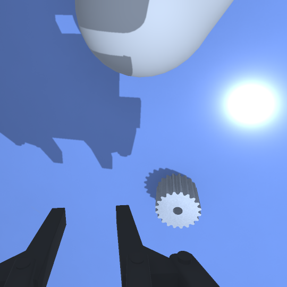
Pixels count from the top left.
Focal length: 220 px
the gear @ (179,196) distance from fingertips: 2.0in
